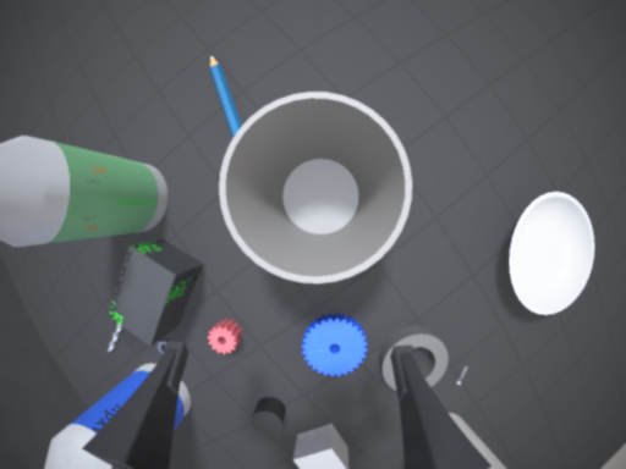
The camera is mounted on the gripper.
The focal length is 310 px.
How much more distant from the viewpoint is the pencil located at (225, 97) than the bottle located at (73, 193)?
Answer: 3.5 inches.
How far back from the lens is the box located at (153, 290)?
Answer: 7.4 inches.
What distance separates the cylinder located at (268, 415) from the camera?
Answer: 8.6 inches.
